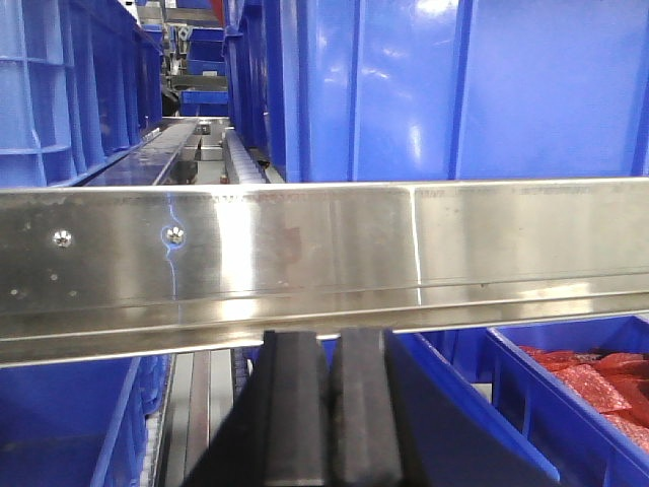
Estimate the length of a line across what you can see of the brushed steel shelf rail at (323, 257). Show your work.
Physical span ≈ 8.7 cm
Opposite edges: (321, 185), (326, 333)
Span in pixels = √((326 − 321)² + (333 − 185)²) = 148 px
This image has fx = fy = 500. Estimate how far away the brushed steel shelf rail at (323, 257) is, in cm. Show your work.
Depth = focal length × physical span ÷ span in pixels = 500 × 8.7 ÷ 148 = 29.4 cm
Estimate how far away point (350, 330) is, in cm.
10.6
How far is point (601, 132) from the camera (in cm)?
34.8
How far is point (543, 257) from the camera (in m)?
0.319
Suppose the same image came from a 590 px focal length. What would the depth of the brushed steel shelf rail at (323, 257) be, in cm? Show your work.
Depth = focal length × physical span ÷ span in pixels = 590 × 8.7 ÷ 148 = 34.7 cm
